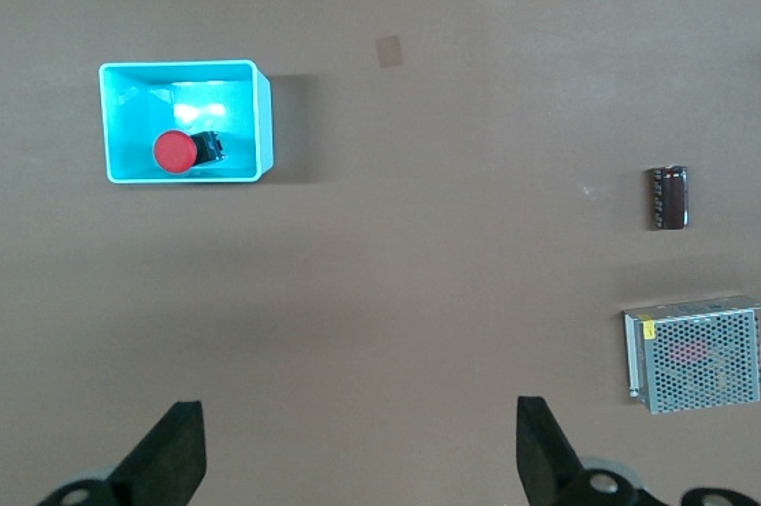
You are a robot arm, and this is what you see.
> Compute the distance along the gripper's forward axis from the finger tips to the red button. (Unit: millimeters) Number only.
314
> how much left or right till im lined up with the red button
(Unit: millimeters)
left 187
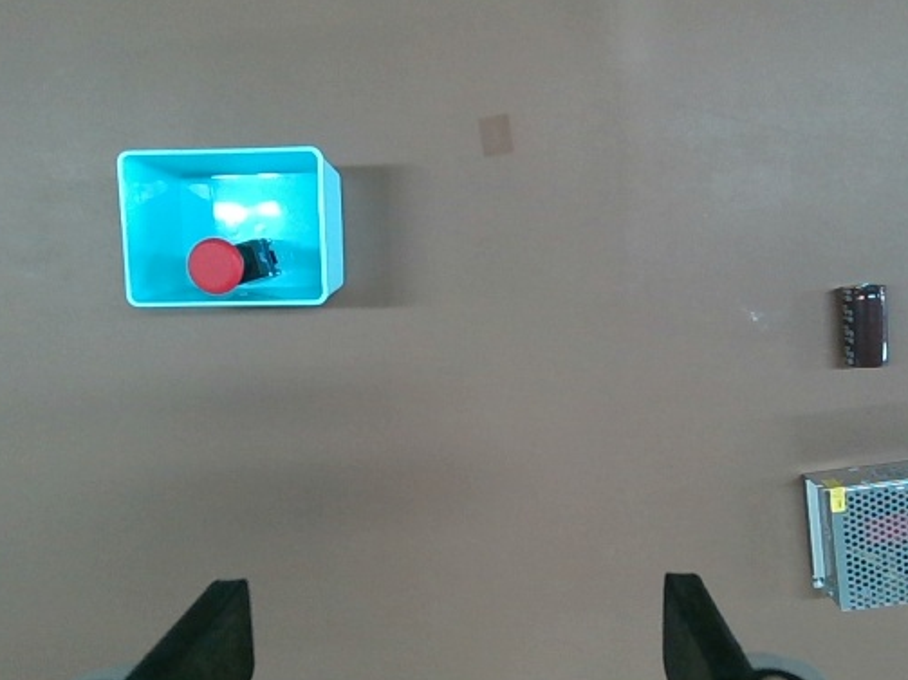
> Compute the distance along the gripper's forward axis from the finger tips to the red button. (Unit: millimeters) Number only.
317
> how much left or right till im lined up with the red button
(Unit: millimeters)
left 188
